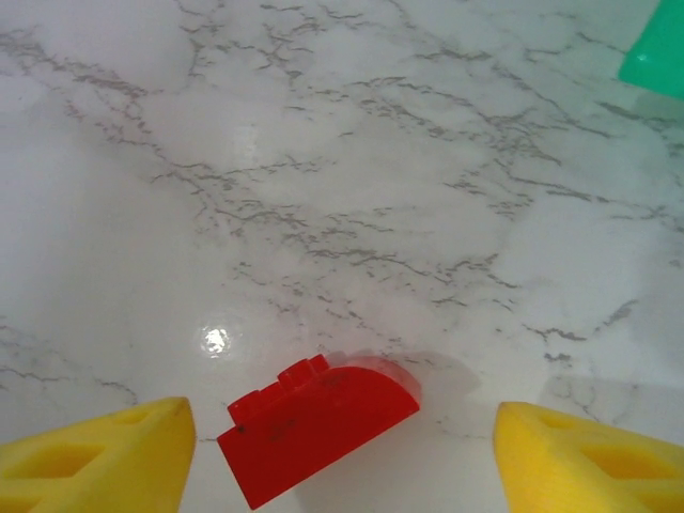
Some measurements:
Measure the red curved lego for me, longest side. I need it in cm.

Approximately 5.3 cm.

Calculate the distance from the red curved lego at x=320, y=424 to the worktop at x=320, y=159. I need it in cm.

Approximately 8.3 cm.

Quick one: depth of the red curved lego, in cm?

Approximately 11.0 cm.

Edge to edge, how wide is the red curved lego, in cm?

Approximately 2.8 cm.

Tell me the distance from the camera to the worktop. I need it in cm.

Approximately 14.1 cm.

